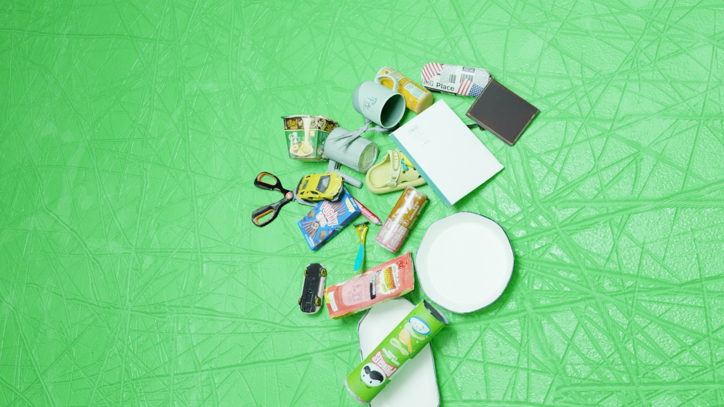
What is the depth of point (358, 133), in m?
1.209
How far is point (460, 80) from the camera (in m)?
1.116
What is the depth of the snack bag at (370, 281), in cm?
112.8
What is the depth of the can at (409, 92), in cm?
122.0
